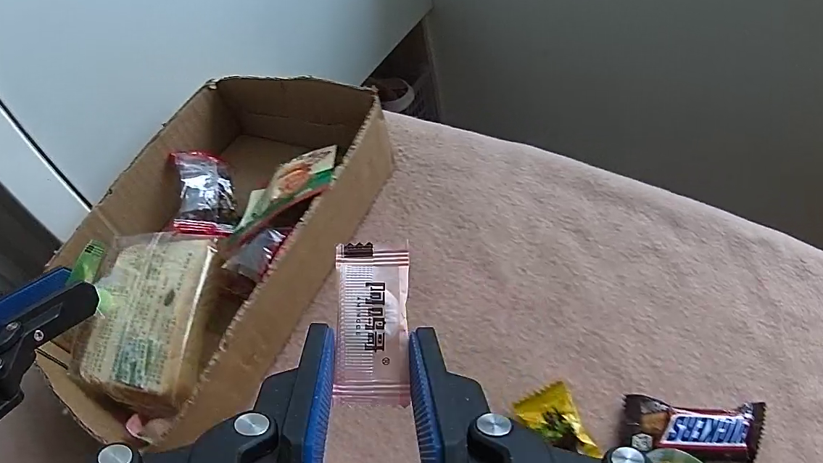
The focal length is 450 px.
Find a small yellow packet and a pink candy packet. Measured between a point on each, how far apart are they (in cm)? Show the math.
Small yellow packet: pixel (550, 414), depth ≈ 18.9 cm
Pink candy packet: pixel (373, 273), depth ≈ 13.8 cm
Difference in the image plane ≈ 11.5 cm
Depth difference = 18.9 - 13.8 = 5.1 cm
Straight-line distance = √(difference in the image plane² + depth difference²) = √(11.5² + 5.1²) = 12.6 cm
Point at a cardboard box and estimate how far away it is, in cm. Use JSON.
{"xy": [256, 122], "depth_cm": 36.5}
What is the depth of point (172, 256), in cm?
25.8
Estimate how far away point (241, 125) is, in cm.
37.7
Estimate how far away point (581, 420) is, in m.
0.189
